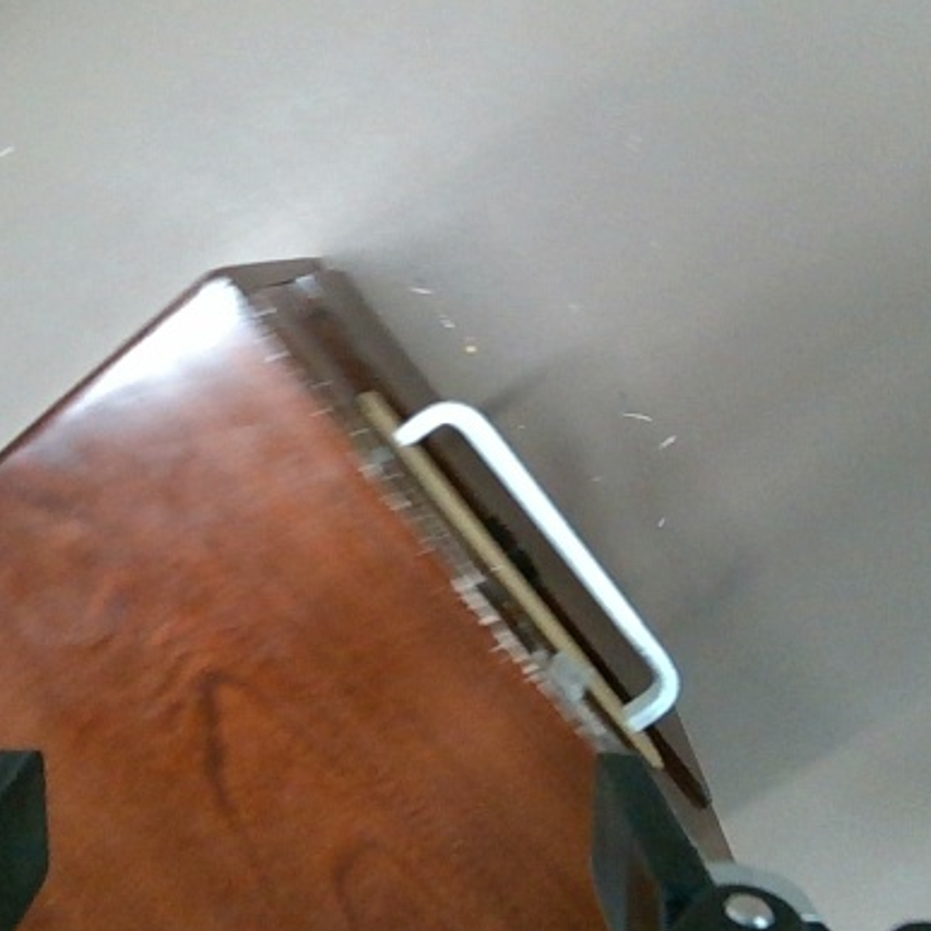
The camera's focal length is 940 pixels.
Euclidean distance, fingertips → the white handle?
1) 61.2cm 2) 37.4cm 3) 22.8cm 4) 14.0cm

3)

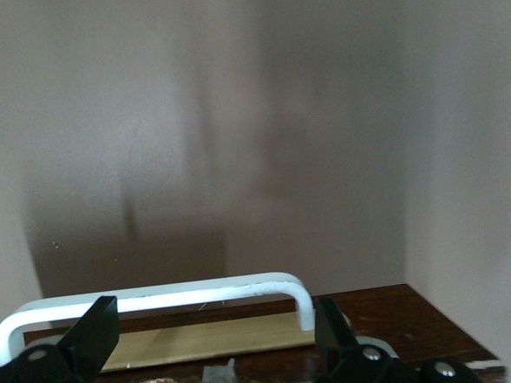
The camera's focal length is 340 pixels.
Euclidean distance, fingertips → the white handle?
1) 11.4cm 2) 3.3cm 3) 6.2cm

1)

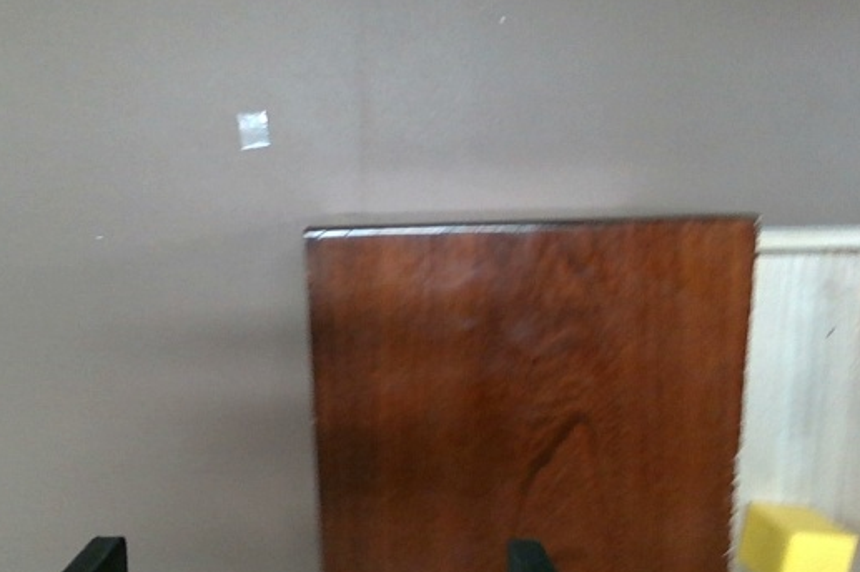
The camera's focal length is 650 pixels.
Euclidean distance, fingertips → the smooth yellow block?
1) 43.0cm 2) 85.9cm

1)

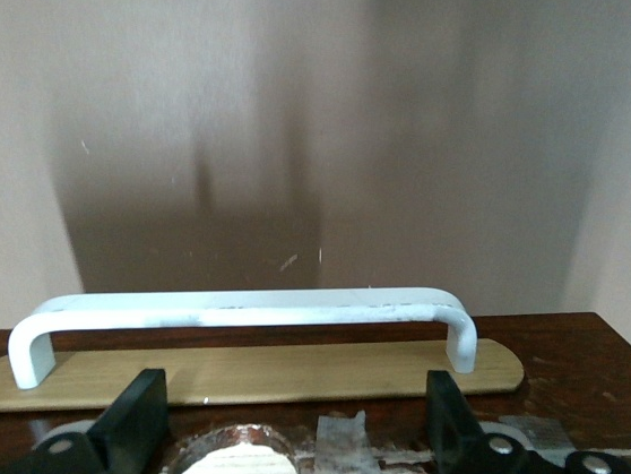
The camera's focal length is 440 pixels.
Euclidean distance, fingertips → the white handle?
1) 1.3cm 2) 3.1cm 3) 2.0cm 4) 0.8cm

2)

